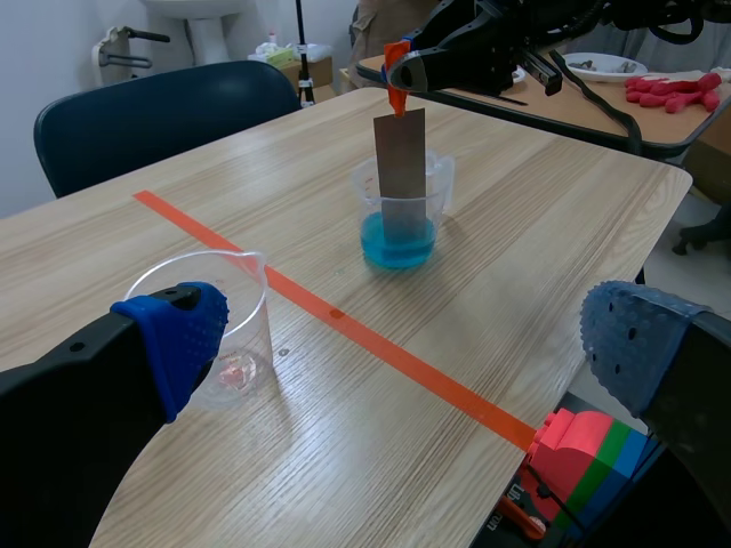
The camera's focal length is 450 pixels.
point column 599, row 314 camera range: 4 inches
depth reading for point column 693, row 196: 75 inches
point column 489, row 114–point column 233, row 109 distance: 18 inches
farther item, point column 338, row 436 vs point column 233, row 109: point column 233, row 109
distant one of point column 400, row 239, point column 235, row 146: point column 235, row 146
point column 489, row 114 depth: 32 inches
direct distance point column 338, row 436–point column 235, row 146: 20 inches
